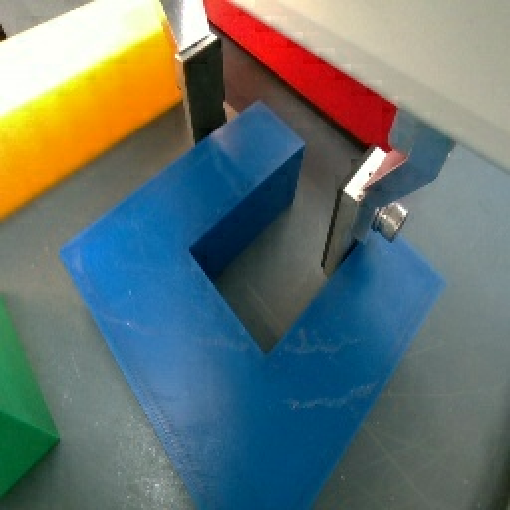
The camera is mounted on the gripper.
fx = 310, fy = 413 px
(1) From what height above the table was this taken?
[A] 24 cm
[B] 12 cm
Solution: [B]
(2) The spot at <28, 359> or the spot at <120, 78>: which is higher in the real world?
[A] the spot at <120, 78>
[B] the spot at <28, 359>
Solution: [A]
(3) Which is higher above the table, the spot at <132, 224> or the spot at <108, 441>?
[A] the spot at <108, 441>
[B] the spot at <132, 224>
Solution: [B]
